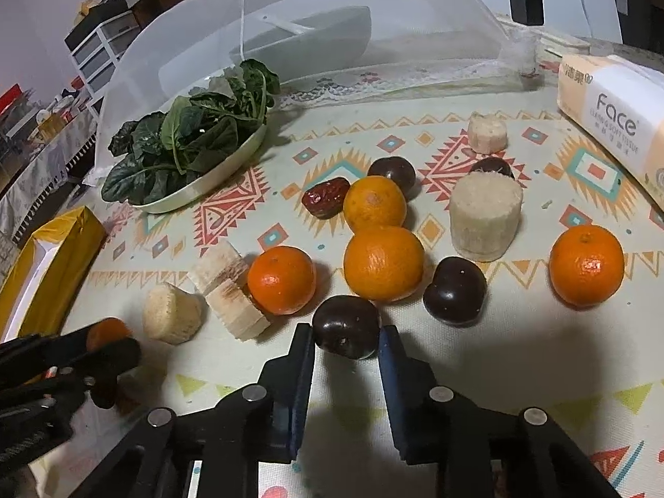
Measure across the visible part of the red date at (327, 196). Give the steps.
Actual size ≈ 2.2 cm
Edge pixels: (320, 182), (337, 213)
Apparent size = √((337 − 320)² + (213 − 182)²) = 35 px
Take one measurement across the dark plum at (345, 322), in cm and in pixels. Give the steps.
Actual size ≈ 2.5 cm
Edge pixels: (342, 356), (349, 295)
Apparent size = √((349 − 342)² + (356 − 295)²) = 61 px
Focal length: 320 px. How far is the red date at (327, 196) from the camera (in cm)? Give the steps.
Distance = focal length × actual size / apparent size = 320 × 2.2 / 35 = 20.1 cm
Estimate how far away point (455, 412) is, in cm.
6.9
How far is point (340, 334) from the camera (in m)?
0.119
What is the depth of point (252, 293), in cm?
14.4
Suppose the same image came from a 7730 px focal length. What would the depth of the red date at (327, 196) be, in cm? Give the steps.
Distance = focal length × actual size / apparent size = 7730 × 2.2 / 35 = 485.9 cm
